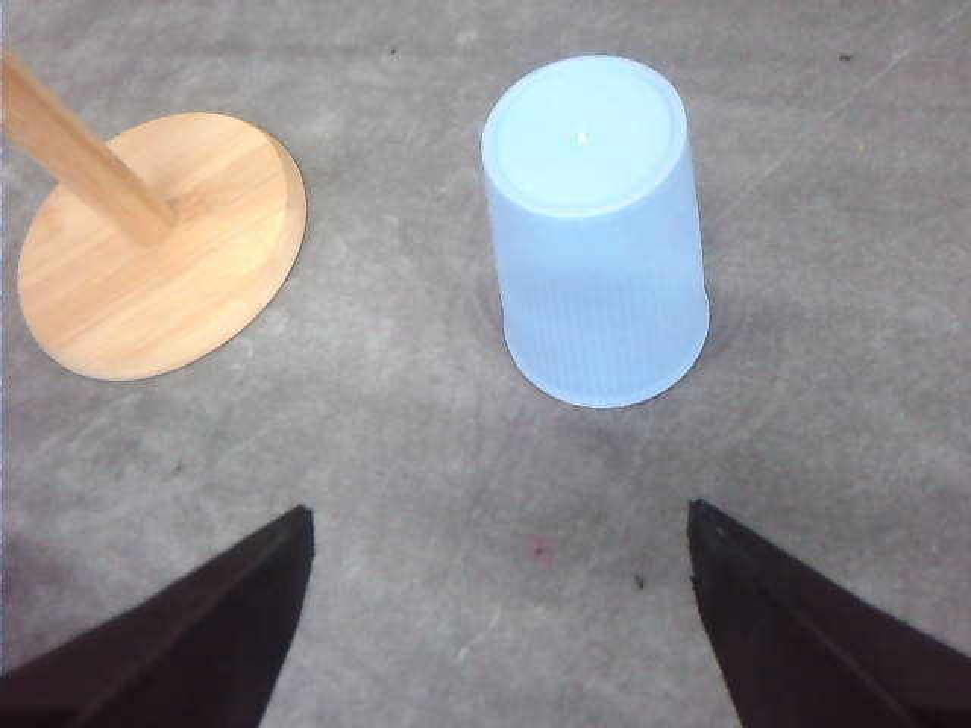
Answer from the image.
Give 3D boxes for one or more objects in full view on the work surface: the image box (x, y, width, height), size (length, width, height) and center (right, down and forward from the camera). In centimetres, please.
light blue plastic cup: [481, 56, 228, 352], [6.8, 6.7, 10.7], [4.1, -3.3, 23.1] cm

